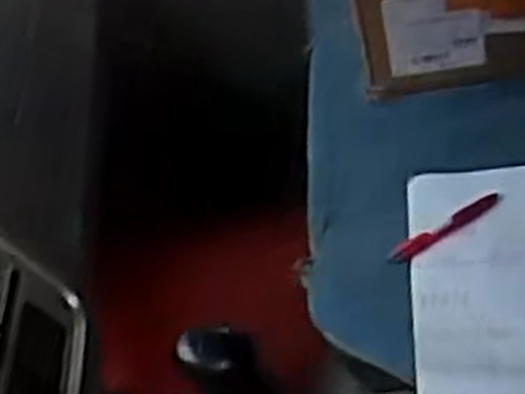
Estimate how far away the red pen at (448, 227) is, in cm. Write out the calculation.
Edge pixels: (389, 261), (499, 193)
Real size parallel to the image plane ≈ 11.6 cm
Size in the image = √((499 - 389)² + (261 - 193)²) = 129 px
Focal length ≈ 1100 px
Depth = focal length × real size / size in the image = 1100 × 11.6 / 129 = 98.9 cm
